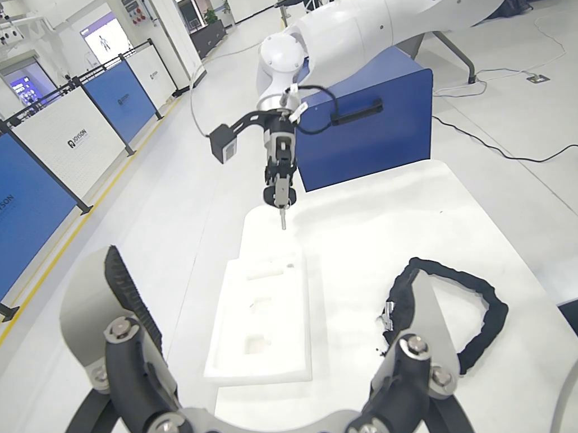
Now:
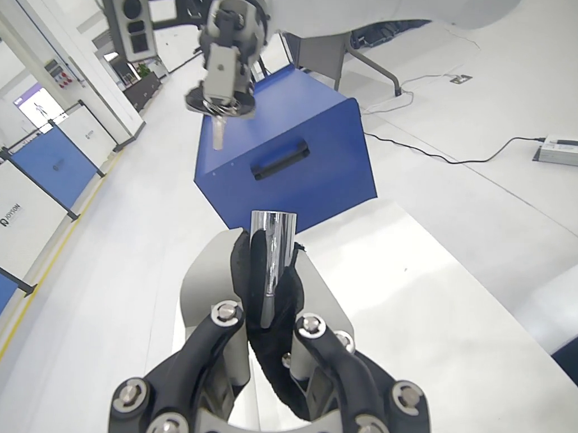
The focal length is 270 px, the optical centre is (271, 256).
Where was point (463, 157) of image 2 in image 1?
[519, 154]
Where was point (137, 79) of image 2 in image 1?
[202, 25]
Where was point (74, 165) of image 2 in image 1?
[136, 103]
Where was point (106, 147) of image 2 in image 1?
[167, 90]
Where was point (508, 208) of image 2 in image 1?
[549, 208]
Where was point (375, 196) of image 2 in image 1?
[428, 158]
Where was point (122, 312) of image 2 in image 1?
[170, 239]
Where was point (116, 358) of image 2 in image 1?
[162, 275]
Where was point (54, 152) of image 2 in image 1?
[120, 86]
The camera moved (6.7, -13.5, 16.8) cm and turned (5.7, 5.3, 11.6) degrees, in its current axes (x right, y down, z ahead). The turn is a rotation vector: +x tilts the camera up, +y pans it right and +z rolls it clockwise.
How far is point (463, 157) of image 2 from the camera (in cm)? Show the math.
Same point in image 1: (519, 154)
Lens distortion: too large to triangulate
Depth ≈ 145.3 cm
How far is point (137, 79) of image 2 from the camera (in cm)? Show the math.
Same point in image 1: (202, 25)
Lens distortion: too large to triangulate
Depth ≈ 606.3 cm
